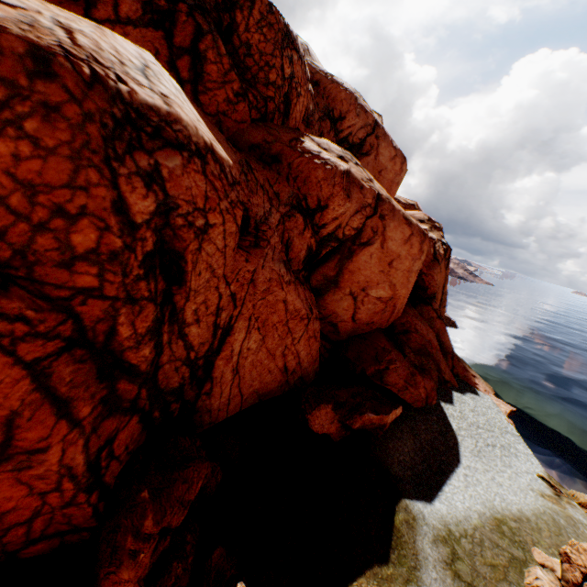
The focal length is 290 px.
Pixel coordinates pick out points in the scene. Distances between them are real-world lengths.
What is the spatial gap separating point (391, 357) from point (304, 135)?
1639 cm

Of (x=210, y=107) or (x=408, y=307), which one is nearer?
(x=210, y=107)

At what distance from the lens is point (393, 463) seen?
47.1 feet

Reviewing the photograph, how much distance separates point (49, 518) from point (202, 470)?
12.0 ft

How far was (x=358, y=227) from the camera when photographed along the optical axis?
62.8 feet

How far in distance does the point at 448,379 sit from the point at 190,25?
28.6m

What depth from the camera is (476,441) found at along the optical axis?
64.0 feet

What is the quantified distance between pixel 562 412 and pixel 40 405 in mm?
41727

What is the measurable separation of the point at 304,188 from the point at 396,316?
1399 centimetres

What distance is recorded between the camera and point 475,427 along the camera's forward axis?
68.5 feet

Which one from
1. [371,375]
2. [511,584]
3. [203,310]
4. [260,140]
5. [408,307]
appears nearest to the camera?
[203,310]

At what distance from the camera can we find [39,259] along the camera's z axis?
5.84 m

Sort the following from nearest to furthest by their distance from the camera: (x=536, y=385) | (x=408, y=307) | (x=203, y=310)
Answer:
1. (x=203, y=310)
2. (x=408, y=307)
3. (x=536, y=385)

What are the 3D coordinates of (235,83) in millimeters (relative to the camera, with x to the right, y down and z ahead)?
(-2995, -10778, 15094)

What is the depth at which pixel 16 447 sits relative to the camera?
6.15m

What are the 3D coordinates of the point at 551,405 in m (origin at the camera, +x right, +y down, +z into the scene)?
(27.11, 11.80, 30.81)

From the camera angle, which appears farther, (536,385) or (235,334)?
(536,385)

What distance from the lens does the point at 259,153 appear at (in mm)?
16375

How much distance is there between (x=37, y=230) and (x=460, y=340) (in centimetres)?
5018

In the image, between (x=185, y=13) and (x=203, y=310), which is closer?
(x=203, y=310)

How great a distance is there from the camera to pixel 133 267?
6871 mm

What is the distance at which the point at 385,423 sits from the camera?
14.5m

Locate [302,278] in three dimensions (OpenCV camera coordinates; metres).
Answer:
(0.52, -0.90, 17.55)
